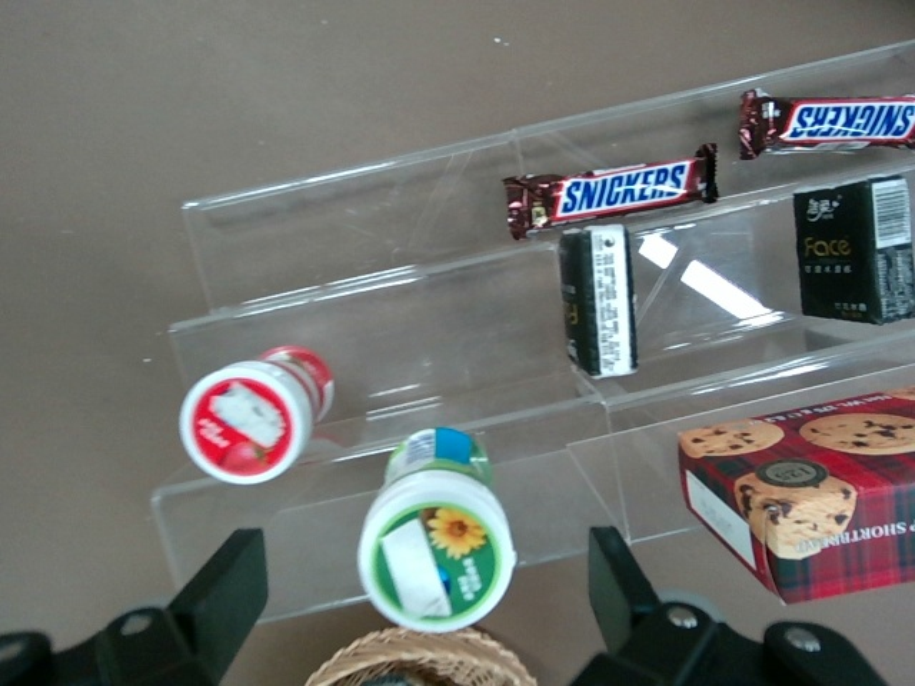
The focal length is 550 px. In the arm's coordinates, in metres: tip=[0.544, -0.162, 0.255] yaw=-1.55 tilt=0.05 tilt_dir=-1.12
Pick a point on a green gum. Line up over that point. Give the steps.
Green gum: at (436, 552)
Going straight down, the gripper lands at: (432, 481)
Gap right in the image ≈ 0.001 m
Gap up in the image ≈ -0.022 m
Image right, in the arm's axes = (cos(yaw), sin(yaw)) = (cos(-1.55), sin(-1.55)) = (0.021, -1.000)
Image up, in the arm's axes = (-sin(yaw), cos(yaw)) = (1.000, 0.021)
Move = gap right × image right + gap up × image up = 0.001 × (0.021, -1.000) + (-0.022) × (1.000, 0.021) = (-0.022, -0.001) m
New position = tip + move = (0.544, -0.162) + (-0.022, -0.001) = (0.522, -0.163) m
Distance to move = √((-0.022)² + (-0.001)²) = 0.022 m
Lined up before moving (within 0.02 m)? 0.022 ≥ 0.02, so no
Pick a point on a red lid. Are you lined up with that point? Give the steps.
Red lid: at (246, 420)
Going straight down, the gripper lands at: (432, 481)
Gap right in the image ≈ -0.084 m
Gap up in the image ≈ 0.011 m
Image right, in the arm's axes = (cos(yaw), sin(yaw)) = (cos(-1.55), sin(-1.55)) = (0.021, -1.000)
Image up, in the arm's axes = (-sin(yaw), cos(yaw)) = (1.000, 0.021)
Move = gap right × image right + gap up × image up = -0.084 × (0.021, -1.000) + 0.011 × (1.000, 0.021) = (0.009, 0.084) m
New position = tip + move = (0.544, -0.162) + (0.009, 0.084) = (0.553, -0.078) m
Distance to move = √(0.009² + 0.084²) = 0.084 m
Lined up (within 0.02 m)? 0.084 ≥ 0.02, so no
